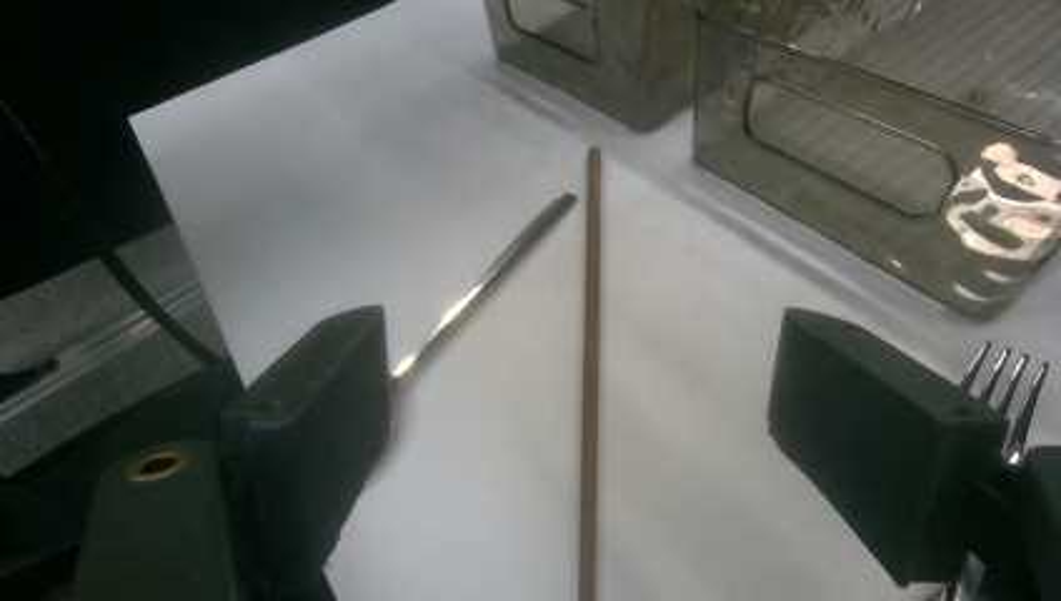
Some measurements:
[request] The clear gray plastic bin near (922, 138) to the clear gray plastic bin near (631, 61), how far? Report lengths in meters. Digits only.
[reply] 0.142
